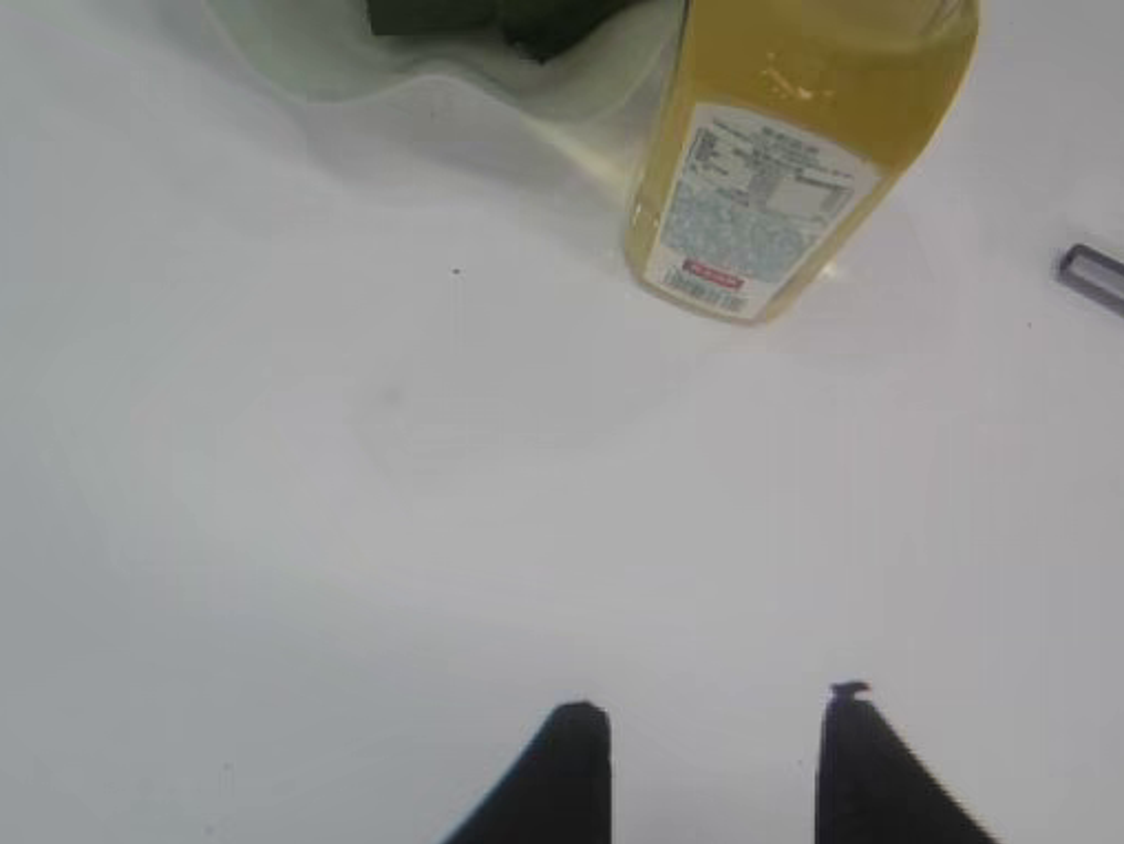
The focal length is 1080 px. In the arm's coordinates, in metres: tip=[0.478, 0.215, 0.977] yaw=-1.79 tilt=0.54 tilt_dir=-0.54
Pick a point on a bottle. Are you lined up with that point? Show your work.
Bottle: pixel (807, 104)
Spot straight below the gripper: (576, 695)
Offset right in the image ~ 0.034 m
Offset up in the image ~ 0.124 m
Image right, in the arm's axes = (cos(yaw), sin(yaw)) = (cos(-1.79), sin(-1.79)) = (-0.217, -0.976)
Image up, in the arm's axes = (-sin(yaw), cos(yaw)) = (0.976, -0.217)
Move = offset right * image right + offset up * image up = 0.034 * (-0.217, -0.976) + 0.124 * (0.976, -0.217) = (0.114, -0.060) m
Target = tip + move = (0.478, 0.215) + (0.114, -0.060) = (0.592, 0.155) m
Distance to move = sqrt(0.114**2 + (-0.060)**2) = 0.129 m
Lined up (within 0.02 m)? 0.129 >= 0.02, so no
